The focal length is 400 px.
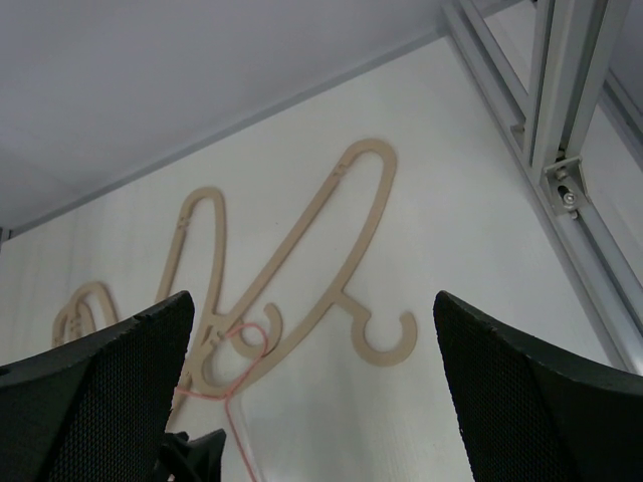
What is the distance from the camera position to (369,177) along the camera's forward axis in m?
0.551

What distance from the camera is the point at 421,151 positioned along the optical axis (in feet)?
1.752

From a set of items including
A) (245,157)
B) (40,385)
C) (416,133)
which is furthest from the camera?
(245,157)

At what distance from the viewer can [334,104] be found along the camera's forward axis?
2.042 ft

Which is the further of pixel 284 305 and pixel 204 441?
pixel 284 305

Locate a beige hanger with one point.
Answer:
(369, 227)

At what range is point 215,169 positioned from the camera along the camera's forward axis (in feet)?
2.216

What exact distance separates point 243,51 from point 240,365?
45.3 centimetres

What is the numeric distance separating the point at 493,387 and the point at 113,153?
78.2 cm

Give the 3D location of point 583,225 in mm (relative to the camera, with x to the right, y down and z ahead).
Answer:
(267, -19, 398)

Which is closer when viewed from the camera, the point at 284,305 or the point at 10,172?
the point at 284,305

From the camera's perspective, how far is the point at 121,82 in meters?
0.593

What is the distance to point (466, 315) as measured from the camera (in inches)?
4.60

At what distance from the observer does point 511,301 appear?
0.429 meters

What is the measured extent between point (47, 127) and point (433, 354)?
689 mm

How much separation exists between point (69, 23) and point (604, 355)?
28.74 inches

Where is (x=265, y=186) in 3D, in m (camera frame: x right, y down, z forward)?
(-0.087, -0.091, 0.618)

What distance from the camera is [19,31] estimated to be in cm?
50.2
